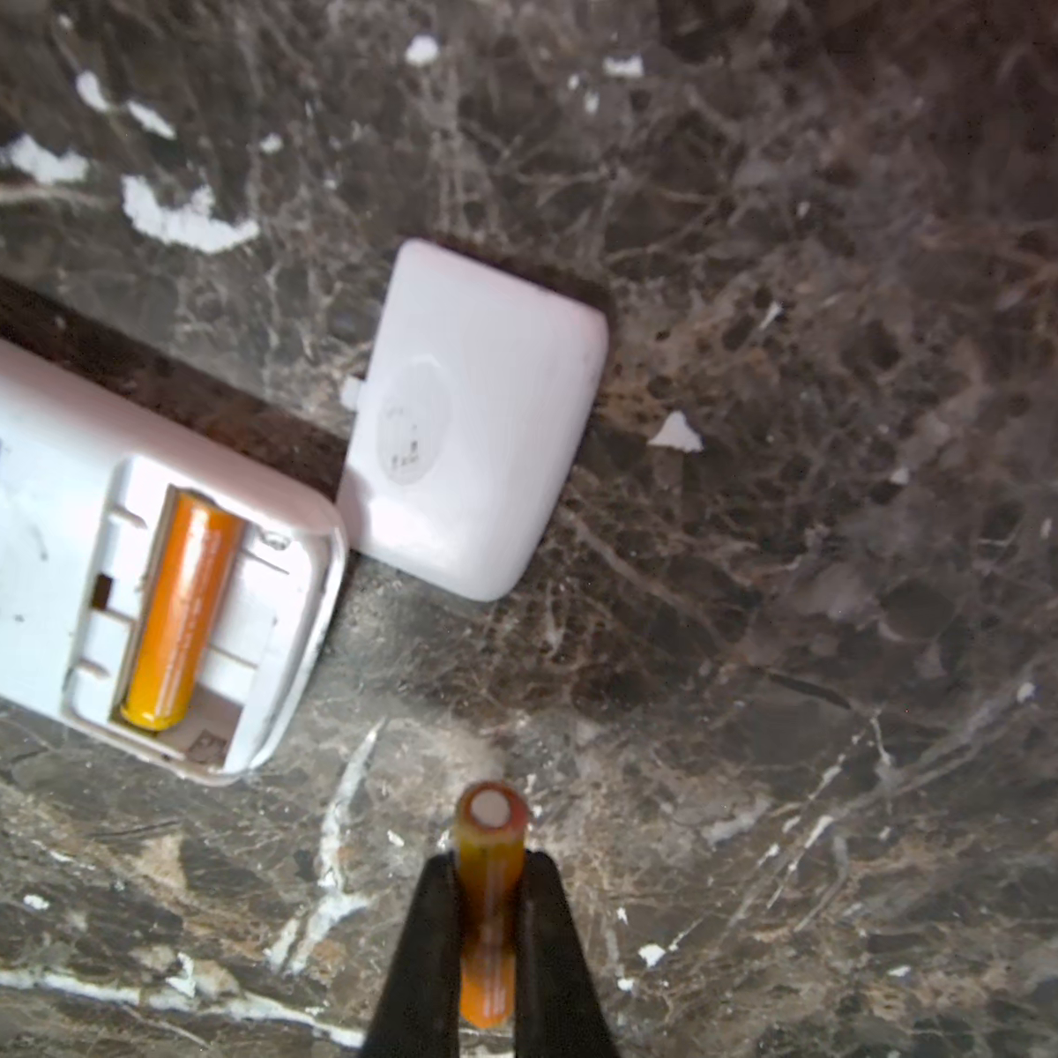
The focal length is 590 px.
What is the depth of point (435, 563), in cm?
10.4
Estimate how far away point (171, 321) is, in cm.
9.9
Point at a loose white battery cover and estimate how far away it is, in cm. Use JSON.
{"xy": [466, 421], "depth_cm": 9.6}
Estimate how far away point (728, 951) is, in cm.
13.6
